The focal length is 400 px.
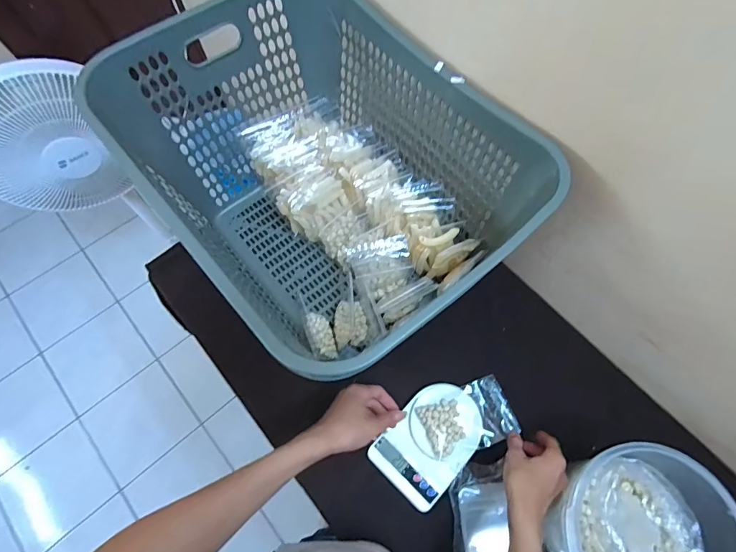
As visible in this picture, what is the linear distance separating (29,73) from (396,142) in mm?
685

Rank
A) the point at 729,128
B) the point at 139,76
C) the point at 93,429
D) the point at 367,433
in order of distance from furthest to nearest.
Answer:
1. the point at 93,429
2. the point at 139,76
3. the point at 367,433
4. the point at 729,128

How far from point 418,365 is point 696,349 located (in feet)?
1.399

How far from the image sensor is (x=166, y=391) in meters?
1.540

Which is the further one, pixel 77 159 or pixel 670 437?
pixel 77 159

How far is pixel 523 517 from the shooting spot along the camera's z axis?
475mm

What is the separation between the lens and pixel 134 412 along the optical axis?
1.535m

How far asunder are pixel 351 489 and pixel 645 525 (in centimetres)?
41.6

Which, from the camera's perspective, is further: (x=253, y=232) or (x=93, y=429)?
(x=93, y=429)

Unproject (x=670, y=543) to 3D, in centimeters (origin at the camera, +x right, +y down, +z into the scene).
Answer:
(38.9, 34.3, 49.3)

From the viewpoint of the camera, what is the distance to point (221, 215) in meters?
0.847

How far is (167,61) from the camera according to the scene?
622 mm

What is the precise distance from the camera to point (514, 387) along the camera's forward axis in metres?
0.735

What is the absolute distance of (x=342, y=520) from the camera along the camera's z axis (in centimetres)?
63.3

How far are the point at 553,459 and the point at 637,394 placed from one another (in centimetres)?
26.5

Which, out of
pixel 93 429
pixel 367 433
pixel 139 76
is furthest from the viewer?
pixel 93 429

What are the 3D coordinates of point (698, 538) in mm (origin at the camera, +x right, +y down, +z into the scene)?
(408, 323, 472)

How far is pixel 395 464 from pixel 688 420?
0.497 m

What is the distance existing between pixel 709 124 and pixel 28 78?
106.5 centimetres

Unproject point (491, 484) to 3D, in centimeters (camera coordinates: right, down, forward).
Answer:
(19.8, 33.4, 62.9)

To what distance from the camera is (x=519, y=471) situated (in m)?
0.511

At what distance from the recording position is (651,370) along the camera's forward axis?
658mm

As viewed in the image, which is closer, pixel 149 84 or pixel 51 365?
pixel 149 84
